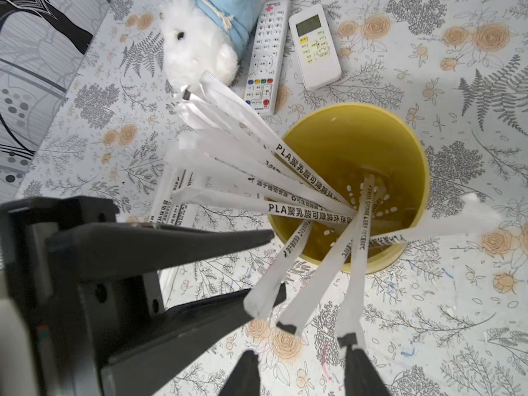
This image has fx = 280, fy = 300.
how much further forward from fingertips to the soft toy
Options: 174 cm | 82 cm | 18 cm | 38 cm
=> 38 cm
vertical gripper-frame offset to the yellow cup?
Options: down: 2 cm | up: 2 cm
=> up: 2 cm
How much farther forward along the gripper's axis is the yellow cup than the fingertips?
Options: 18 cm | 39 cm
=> 18 cm
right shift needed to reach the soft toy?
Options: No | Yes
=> No
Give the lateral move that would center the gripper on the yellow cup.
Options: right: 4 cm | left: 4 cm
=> right: 4 cm
